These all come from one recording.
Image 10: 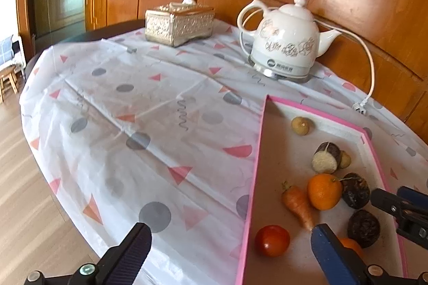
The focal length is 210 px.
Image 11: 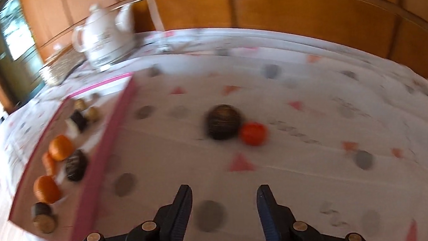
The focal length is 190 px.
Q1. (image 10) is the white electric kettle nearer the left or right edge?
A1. right

